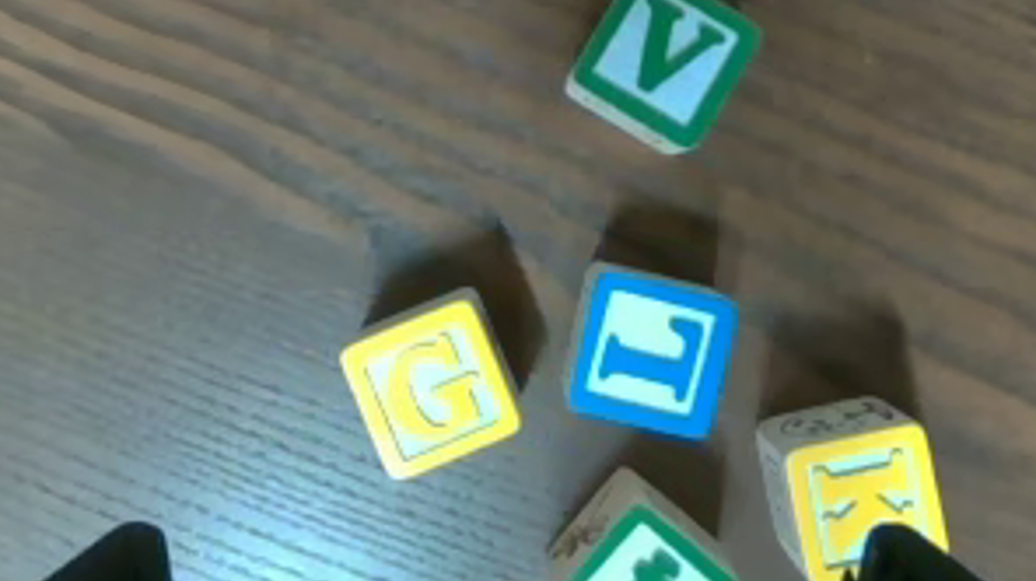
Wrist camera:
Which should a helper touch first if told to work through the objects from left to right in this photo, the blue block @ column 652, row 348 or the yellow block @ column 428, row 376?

The yellow block.

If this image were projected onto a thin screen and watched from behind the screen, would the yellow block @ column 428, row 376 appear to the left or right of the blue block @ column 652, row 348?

Right.

